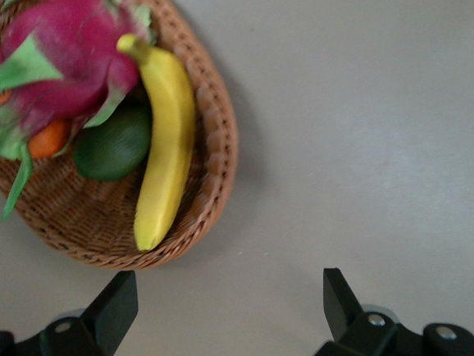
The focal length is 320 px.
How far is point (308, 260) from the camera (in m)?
0.36
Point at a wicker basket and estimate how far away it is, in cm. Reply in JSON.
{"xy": [82, 216], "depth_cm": 33.6}
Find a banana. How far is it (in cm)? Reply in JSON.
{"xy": [164, 76], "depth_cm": 27.2}
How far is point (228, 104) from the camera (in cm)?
27.8
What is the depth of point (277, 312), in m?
0.37
